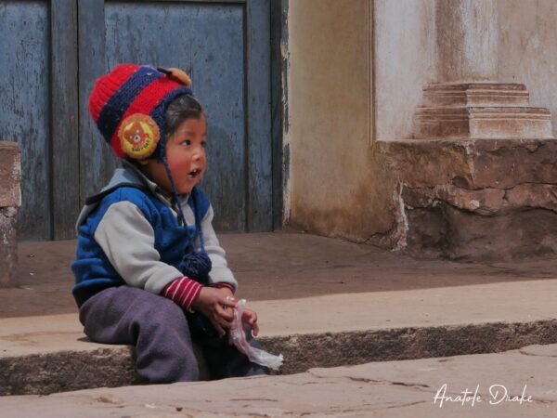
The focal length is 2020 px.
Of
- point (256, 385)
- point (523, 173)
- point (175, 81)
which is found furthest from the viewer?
point (523, 173)

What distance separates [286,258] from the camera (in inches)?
406

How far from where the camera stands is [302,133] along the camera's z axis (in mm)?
11320

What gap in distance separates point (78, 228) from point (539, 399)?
5.94ft

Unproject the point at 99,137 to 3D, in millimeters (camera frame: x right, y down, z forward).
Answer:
(-937, -377, 10612)

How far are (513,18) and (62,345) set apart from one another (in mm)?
5828

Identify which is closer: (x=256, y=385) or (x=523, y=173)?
(x=256, y=385)

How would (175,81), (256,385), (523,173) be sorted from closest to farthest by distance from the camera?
(256,385) < (175,81) < (523,173)

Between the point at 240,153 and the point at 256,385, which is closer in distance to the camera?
the point at 256,385

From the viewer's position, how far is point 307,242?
1079 centimetres

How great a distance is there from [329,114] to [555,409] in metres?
6.47

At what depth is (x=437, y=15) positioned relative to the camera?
10.8m

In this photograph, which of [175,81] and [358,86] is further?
[358,86]

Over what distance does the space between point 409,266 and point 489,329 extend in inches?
127

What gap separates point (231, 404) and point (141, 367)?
3.52 feet

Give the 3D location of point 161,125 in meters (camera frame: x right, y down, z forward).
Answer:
(-0.35, -0.25, 6.13)

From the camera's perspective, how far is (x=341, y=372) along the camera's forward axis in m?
5.59

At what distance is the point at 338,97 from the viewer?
36.2 feet

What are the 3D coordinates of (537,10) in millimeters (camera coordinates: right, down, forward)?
(1451, -1109, 11320)

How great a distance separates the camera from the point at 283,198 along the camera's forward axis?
11.4m

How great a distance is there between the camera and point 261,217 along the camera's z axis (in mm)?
11277

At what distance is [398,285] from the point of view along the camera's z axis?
8.65m

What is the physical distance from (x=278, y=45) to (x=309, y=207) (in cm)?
92
